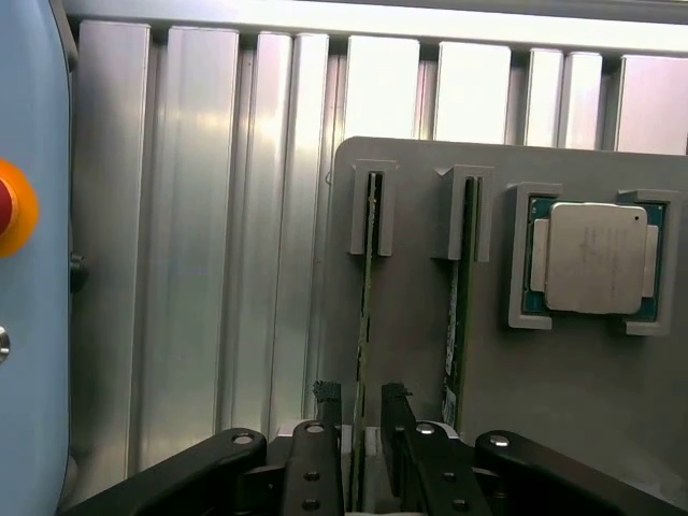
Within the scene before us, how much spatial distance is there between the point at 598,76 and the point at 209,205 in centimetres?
17.9

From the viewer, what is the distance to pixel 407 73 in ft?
0.601

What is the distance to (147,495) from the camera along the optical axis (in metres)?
0.076

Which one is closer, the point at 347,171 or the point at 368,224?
the point at 368,224

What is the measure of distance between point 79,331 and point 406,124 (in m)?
0.171

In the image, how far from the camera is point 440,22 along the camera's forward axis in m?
0.184

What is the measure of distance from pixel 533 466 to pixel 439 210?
4.27 inches

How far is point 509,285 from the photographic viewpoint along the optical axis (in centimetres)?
17.2

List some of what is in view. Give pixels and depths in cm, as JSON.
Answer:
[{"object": "slatted aluminium table", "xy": [216, 216], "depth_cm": 18.5}, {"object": "teach pendant", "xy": [31, 269], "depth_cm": 15.1}, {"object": "square silver processor chip", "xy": [597, 258], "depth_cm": 16.4}, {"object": "grey holder", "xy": [418, 354], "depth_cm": 18.0}]

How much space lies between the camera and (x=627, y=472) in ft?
0.596

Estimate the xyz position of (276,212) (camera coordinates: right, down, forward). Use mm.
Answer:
(-29, -22, 186)

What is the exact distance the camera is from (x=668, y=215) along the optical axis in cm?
16.6

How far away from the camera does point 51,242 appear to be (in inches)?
6.00

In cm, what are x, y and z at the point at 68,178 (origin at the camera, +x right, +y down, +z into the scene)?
(-10.3, -3.1, 15.6)

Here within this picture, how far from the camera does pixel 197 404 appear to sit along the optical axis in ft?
0.617

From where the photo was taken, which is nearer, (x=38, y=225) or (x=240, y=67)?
(x=38, y=225)

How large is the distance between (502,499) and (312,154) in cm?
14.4
